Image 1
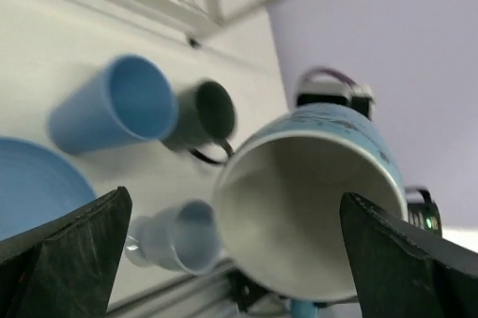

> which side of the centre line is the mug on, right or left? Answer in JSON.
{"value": "left"}
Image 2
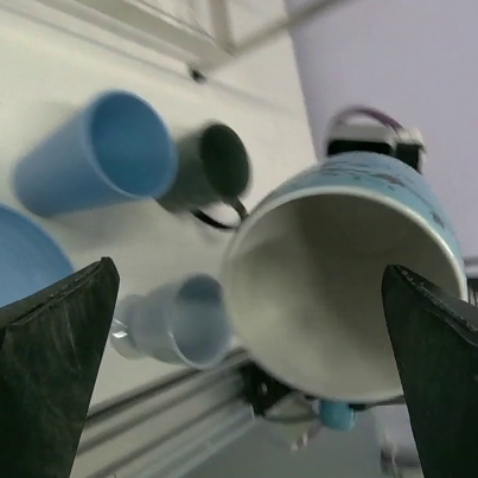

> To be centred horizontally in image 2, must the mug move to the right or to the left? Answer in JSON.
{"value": "right"}
